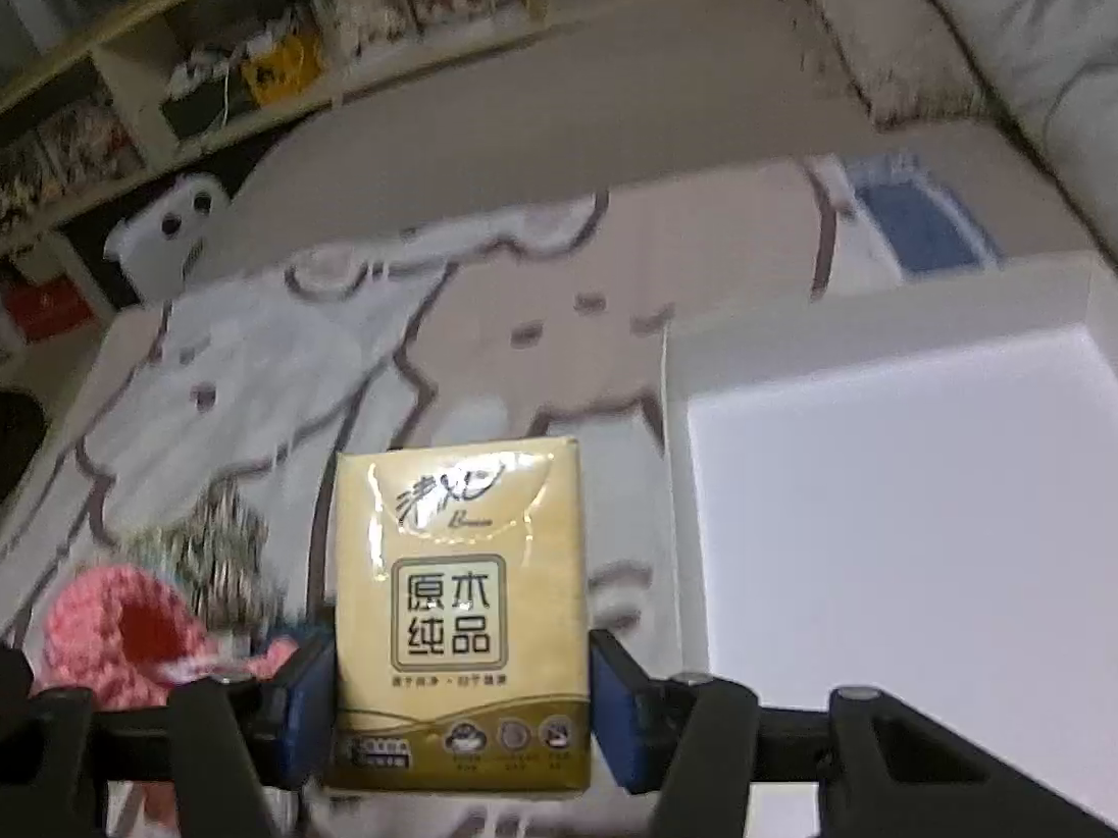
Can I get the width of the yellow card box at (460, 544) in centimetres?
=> 4
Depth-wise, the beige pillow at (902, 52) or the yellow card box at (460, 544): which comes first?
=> yellow card box
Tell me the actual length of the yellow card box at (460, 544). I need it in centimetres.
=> 6
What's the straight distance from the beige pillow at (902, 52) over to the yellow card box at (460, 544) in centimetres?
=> 71
